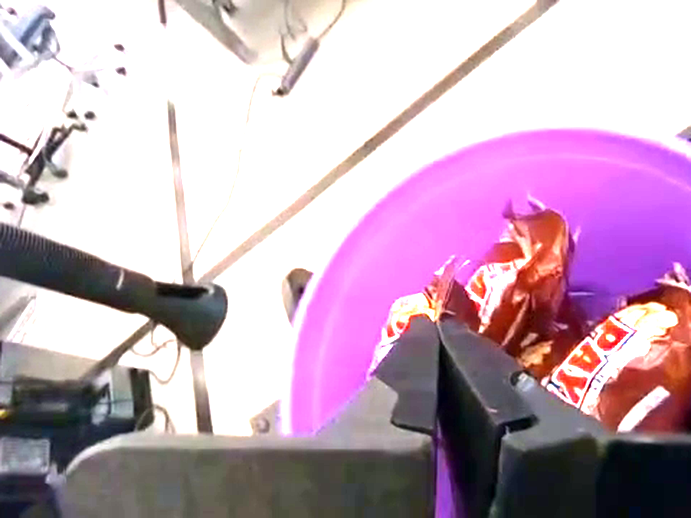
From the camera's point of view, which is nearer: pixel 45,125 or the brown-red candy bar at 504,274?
brown-red candy bar at 504,274
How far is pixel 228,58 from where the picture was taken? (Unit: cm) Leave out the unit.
263
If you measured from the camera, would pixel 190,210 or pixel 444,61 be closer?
pixel 444,61
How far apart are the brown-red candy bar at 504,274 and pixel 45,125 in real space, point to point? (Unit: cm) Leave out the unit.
436
